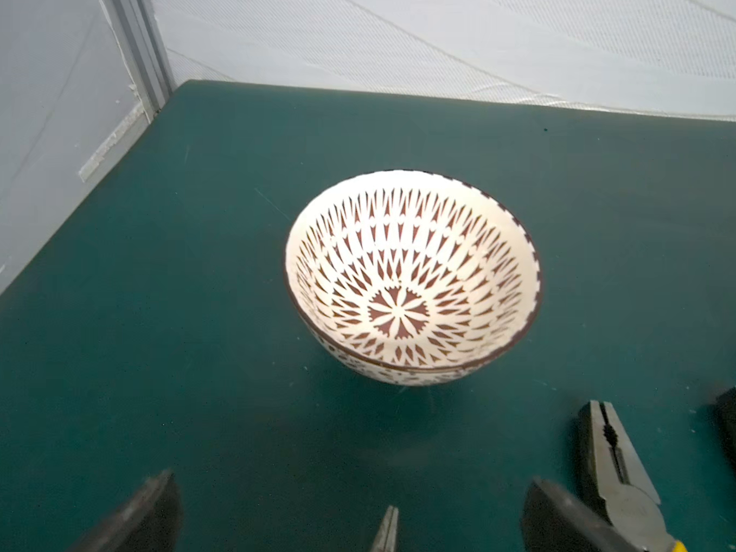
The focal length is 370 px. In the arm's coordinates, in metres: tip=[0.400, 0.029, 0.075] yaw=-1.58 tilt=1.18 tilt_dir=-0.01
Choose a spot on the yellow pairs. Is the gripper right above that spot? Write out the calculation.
Yellow pairs: pixel (627, 487)
Spot straight below the gripper: (350, 545)
Gap right in the image ≈ 0.110 m
Gap up in the image ≈ 0.016 m
Image right, in the arm's axes = (cos(yaw), sin(yaw)) = (cos(-1.58), sin(-1.58)) = (-0.009, -1.000)
Image up, in the arm's axes = (-sin(yaw), cos(yaw)) = (1.000, -0.009)
Move = gap right × image right + gap up × image up = 0.110 × (-0.009, -1.000) + 0.016 × (1.000, -0.009) = (0.015, -0.110) m
Goal = tip + move = (0.400, 0.029) + (0.015, -0.110) = (0.415, -0.081) m
Distance to move = √(0.015² + (-0.110)²) = 0.111 m
Lined up (within 0.02 m)? 0.111 ≥ 0.02, so no
